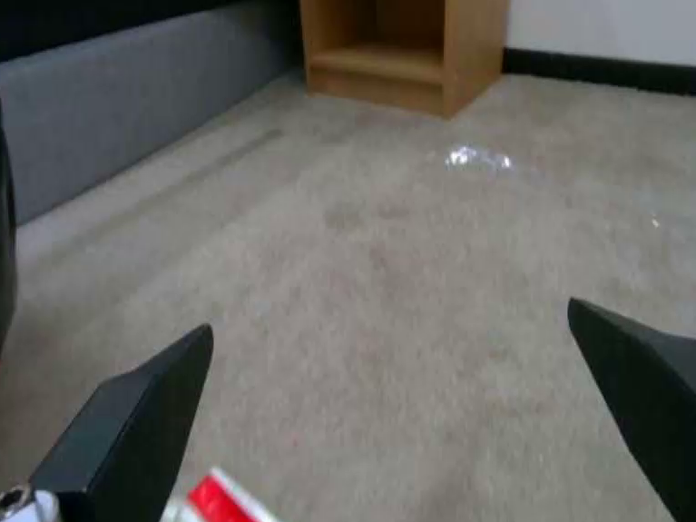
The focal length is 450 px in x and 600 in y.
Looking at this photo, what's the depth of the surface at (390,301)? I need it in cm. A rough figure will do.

That's 53 cm.

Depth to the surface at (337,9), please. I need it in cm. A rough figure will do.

Depth: 116 cm.

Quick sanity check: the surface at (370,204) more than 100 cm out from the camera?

No.

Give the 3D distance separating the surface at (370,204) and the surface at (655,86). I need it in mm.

About 726 mm apart.

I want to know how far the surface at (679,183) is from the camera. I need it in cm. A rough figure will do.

Around 68 cm.

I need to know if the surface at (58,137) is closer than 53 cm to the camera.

No.

